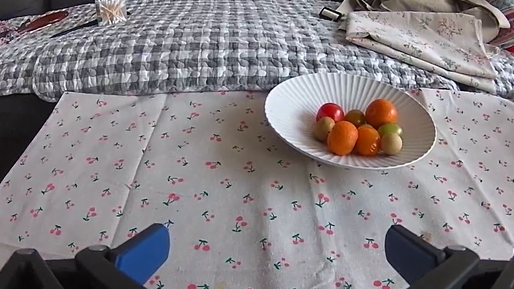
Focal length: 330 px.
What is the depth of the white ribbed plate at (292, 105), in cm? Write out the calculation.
Real size ~ 21.3 cm
Opposite edges: (264, 109), (436, 133)
Size in pixels = sqrt((436 - 264)**2 + (133 - 109)**2) = 174 px
Distance from the camera = focal length * real size / size in pixels = 330 * 21.3 / 174 = 40.4 cm
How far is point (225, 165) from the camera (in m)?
0.38
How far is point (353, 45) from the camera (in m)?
0.56
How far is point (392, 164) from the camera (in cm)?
33.2
